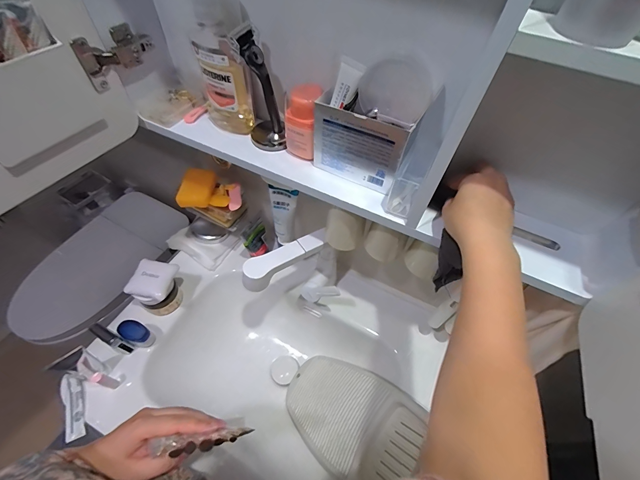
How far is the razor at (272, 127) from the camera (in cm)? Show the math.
Edge pixels: (241, 24), (272, 151)
Real span across the view: about 18.3 cm
Span in pixels = sqrt((272 - 241)^2 + (151 - 24)^2) = 131 px
Focal length: about 300 px
Distance = focal length * real span / span in pixels = 300 * 18.3 / 131 = 41.9 cm
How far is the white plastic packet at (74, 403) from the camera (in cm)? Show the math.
Edge pixels: (70, 373), (77, 439)
Real span across the view: about 12.0 cm
Span in pixels = sqrt((77 - 70)^2 + (439 - 373)^2) = 66 px
Distance = focal length * real span / span in pixels = 300 * 12.0 / 66 = 54.5 cm
